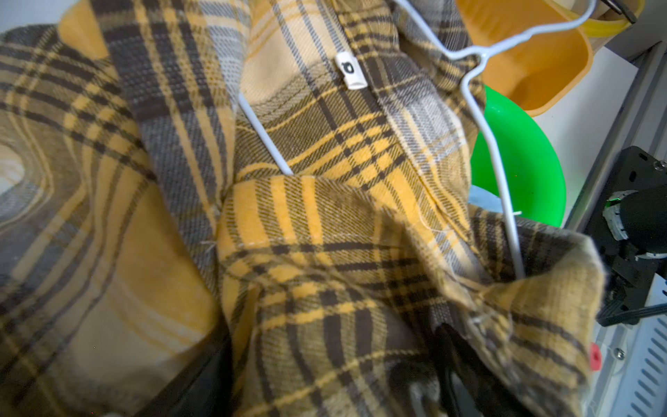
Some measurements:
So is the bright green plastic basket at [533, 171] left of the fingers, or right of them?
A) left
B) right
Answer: B
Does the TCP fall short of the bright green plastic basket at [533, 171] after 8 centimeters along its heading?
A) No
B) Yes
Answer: B
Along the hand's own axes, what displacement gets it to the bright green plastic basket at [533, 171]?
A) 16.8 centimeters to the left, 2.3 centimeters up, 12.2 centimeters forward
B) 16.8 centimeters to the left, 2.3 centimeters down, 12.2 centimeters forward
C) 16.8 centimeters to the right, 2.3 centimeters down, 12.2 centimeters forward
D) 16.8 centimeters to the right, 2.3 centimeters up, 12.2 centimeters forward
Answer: D
